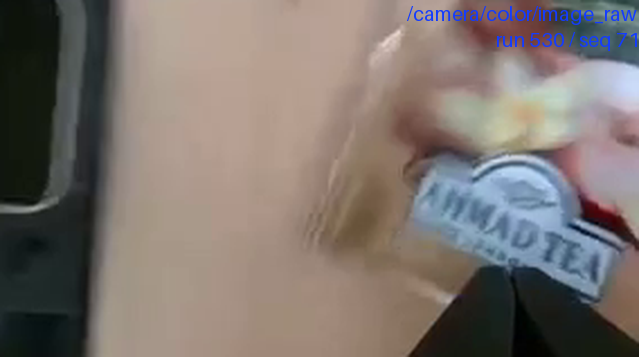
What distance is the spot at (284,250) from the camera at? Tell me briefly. Around 129 millimeters.
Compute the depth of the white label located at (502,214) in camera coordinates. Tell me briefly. Depth: 109 millimeters.
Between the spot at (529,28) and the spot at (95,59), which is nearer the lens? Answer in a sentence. The spot at (529,28) is closer to the camera.
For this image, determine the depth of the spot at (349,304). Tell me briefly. Depth: 123 millimeters.
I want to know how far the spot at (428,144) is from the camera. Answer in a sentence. The spot at (428,144) sits about 117 millimeters away.
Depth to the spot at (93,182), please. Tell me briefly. Looks like 149 millimeters.
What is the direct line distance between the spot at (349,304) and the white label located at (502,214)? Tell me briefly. ~31 millimeters
